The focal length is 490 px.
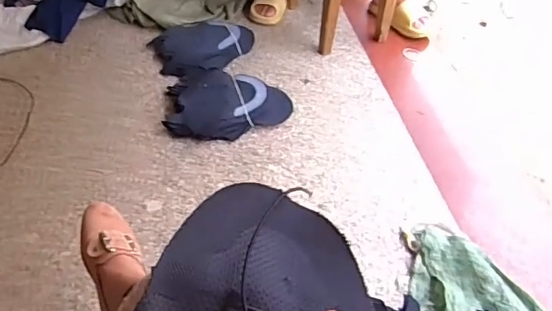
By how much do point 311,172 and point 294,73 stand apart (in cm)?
36.9

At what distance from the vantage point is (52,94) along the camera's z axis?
127.2cm

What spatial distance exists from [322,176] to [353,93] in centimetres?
31.7

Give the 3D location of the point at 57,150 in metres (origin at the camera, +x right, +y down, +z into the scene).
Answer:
(-0.519, -0.012, 1.142)

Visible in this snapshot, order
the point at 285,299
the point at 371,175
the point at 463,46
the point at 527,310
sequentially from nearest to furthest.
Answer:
the point at 285,299
the point at 527,310
the point at 371,175
the point at 463,46

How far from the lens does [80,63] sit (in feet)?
4.520

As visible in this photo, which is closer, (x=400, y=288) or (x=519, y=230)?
(x=400, y=288)

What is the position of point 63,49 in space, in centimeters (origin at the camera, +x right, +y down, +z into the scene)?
(-63.2, -31.5, 141.3)

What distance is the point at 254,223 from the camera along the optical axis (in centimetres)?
35.6

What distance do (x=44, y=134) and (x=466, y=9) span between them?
142.1cm

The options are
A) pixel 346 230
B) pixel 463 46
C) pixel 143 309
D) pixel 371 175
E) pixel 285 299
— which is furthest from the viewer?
pixel 463 46

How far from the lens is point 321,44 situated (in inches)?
56.25

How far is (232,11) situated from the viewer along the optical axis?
1.573m

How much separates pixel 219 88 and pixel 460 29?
897 millimetres

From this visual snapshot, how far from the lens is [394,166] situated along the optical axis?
1.165m

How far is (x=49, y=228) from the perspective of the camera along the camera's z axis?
99.6 cm

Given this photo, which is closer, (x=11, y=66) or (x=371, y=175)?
(x=371, y=175)

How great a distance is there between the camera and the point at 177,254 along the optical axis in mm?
315

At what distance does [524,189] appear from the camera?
1165 mm

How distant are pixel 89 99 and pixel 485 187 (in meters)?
1.006

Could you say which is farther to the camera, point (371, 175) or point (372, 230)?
point (371, 175)

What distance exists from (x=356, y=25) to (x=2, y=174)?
1.108 meters

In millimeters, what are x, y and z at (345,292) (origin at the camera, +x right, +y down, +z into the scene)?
(49, 97, 361)
